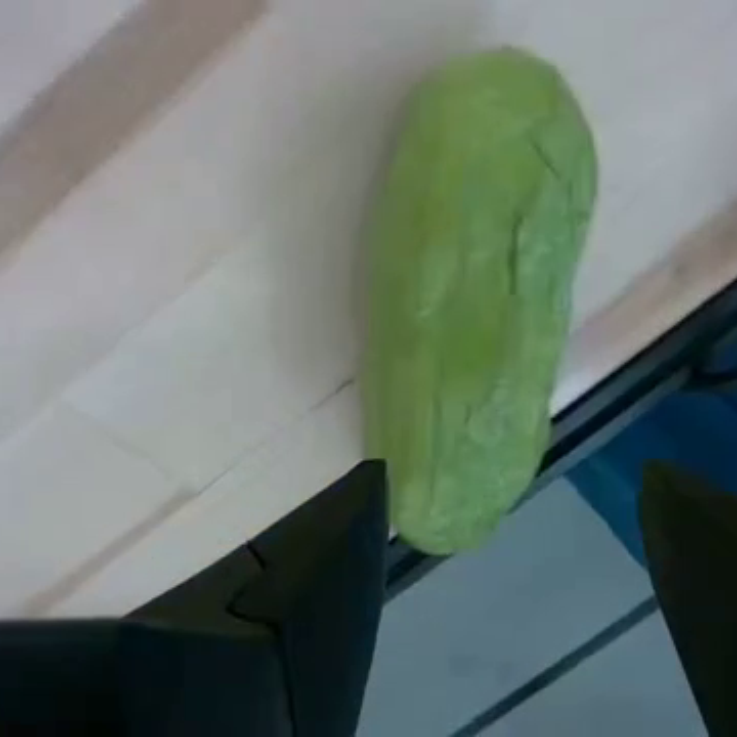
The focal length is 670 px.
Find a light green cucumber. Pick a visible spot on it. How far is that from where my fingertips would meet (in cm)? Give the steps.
Where the fingertips would meet: pixel (514, 491), depth ~ 11.0 cm
Light green cucumber: pixel (478, 308), depth ~ 13.2 cm
Forward = object depth - fingertip depth = 13.2 - 11.0 = 2.2 cm
Right of the fingertips ~ -0.5 cm
Down from the fingertips ~ -3.3 cm
Total distance = sqrt(forward**2 + right**2 + down**2) = sqrt(2.2**2 + (-0.5)**2 + (-3.3)**2) = 4.0 cm
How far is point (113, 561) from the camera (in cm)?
18.5
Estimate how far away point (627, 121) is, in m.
0.158
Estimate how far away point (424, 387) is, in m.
0.141
